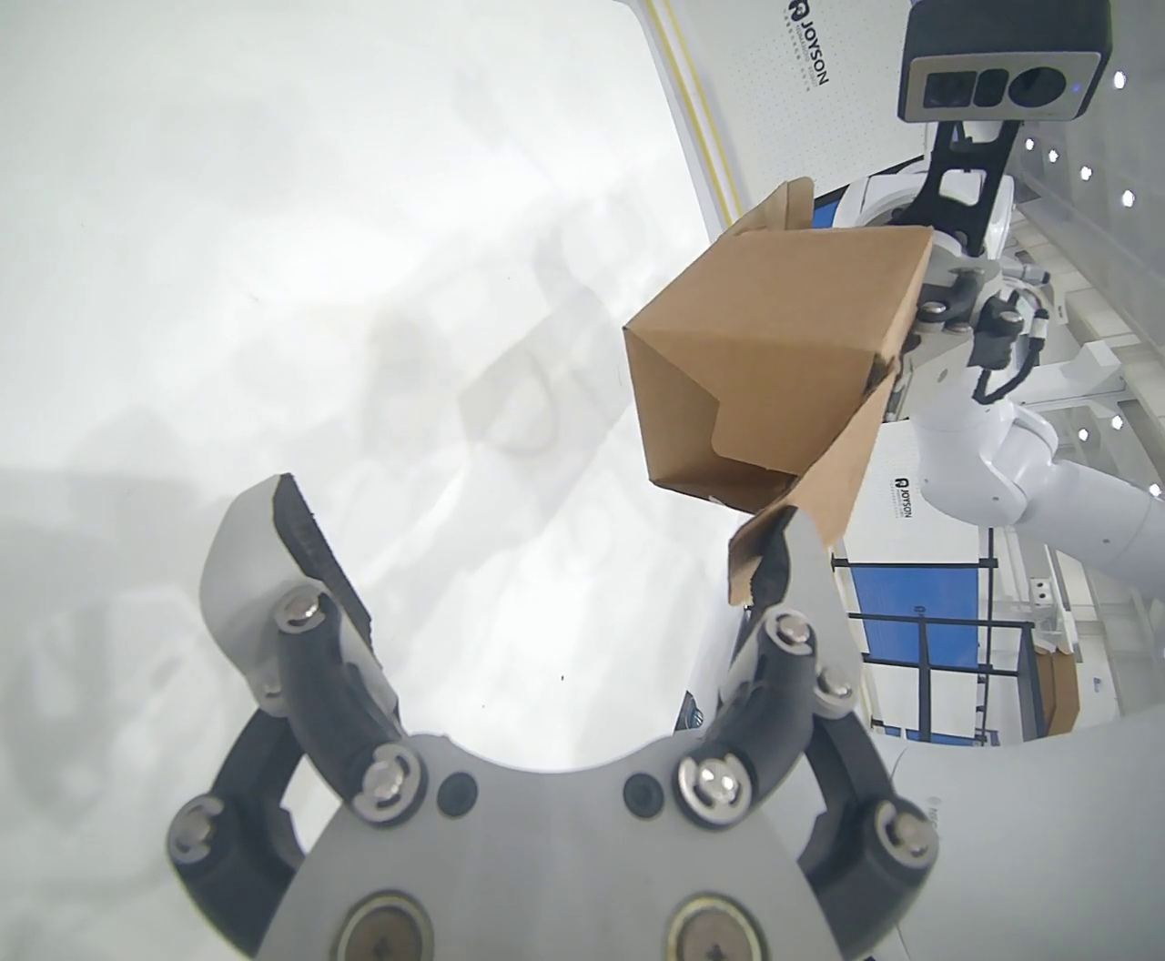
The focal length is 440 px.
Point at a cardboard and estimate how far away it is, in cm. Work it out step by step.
Position in the image: (762, 361)
Edges: (626, 345), (877, 425)
Size in the image = √((877 - 626)² + (425 - 345)²) = 263 px
Physical size ≈ 8.0 cm
Distance = focal length · physical size / size in the image = 440 · 8.0 / 263 = 13.4 cm
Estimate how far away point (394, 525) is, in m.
0.203
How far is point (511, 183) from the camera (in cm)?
28.1
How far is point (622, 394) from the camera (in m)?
0.377
